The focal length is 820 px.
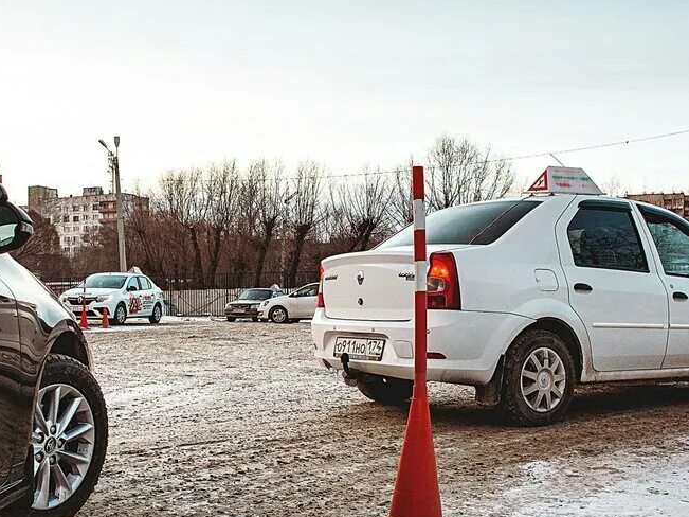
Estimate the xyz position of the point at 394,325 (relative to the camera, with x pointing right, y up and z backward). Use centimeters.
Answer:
(34, -46, -561)

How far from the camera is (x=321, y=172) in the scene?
5487cm

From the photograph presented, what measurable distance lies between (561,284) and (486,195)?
45.8 meters

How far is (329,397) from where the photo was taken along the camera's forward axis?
25.0ft

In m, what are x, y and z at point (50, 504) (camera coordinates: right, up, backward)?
(-1.24, -1.03, -3.34)

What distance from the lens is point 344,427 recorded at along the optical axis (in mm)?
5975

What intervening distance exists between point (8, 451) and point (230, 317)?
30069 mm

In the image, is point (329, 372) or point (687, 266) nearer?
point (687, 266)

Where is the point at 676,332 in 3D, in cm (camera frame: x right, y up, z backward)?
(267, -60, -667)

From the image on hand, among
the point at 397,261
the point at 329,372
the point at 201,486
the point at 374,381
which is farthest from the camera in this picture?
the point at 329,372

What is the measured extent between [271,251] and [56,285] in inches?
829

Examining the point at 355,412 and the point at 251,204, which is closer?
the point at 355,412

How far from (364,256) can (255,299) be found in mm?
27497

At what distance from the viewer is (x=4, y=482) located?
2827 millimetres

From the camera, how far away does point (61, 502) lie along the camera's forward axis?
338 centimetres

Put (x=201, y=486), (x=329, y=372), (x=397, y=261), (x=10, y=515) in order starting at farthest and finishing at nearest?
(x=329, y=372) > (x=397, y=261) > (x=201, y=486) > (x=10, y=515)

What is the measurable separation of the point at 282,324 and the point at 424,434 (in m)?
24.5

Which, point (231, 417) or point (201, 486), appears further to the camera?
point (231, 417)

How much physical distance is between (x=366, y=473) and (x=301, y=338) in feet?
42.4

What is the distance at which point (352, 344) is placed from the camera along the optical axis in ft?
19.3

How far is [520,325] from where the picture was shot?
569 cm

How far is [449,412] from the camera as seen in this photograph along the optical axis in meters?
6.71

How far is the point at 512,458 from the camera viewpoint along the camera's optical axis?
16.0 ft
